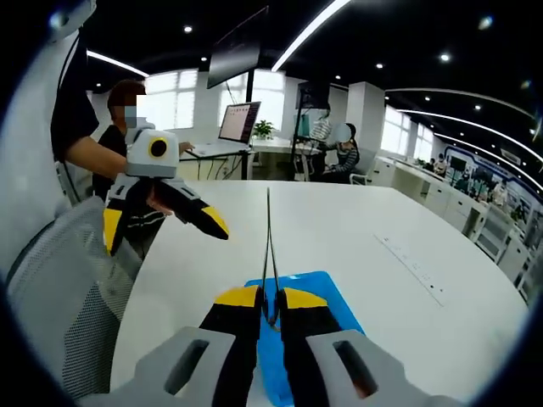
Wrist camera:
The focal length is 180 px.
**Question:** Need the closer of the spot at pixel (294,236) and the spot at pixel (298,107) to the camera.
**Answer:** the spot at pixel (294,236)

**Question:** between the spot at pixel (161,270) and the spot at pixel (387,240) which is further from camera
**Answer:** the spot at pixel (387,240)

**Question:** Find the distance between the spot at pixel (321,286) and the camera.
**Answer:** 24.4 centimeters

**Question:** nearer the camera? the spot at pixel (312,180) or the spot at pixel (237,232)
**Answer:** the spot at pixel (237,232)

